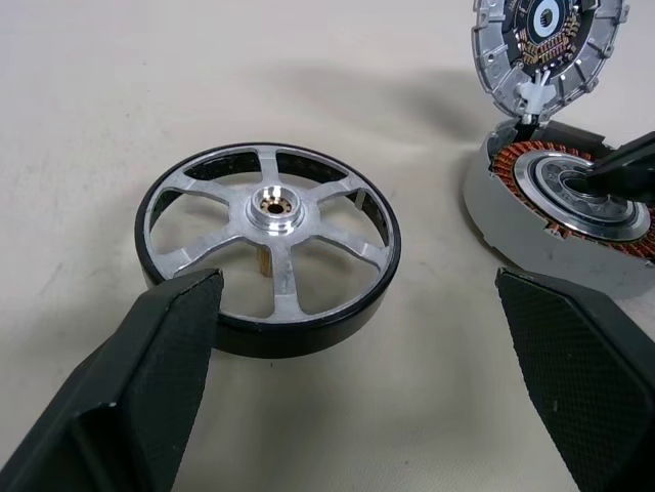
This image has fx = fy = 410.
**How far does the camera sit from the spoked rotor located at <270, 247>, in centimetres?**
11.9

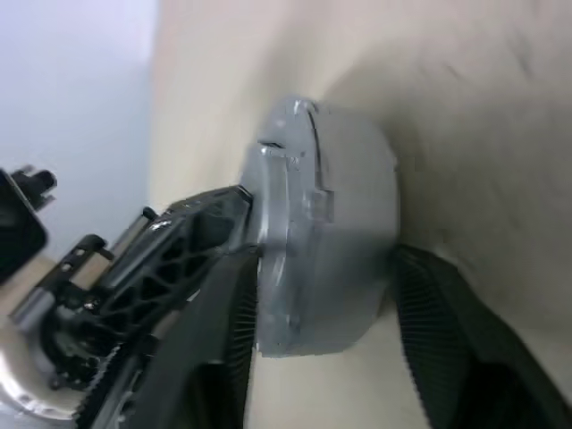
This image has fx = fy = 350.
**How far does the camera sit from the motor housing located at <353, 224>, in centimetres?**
8.9

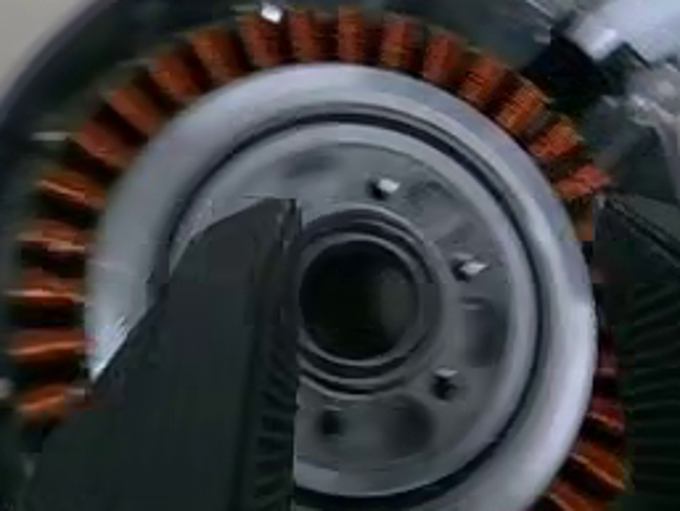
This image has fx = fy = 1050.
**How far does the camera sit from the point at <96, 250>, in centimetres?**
11.4

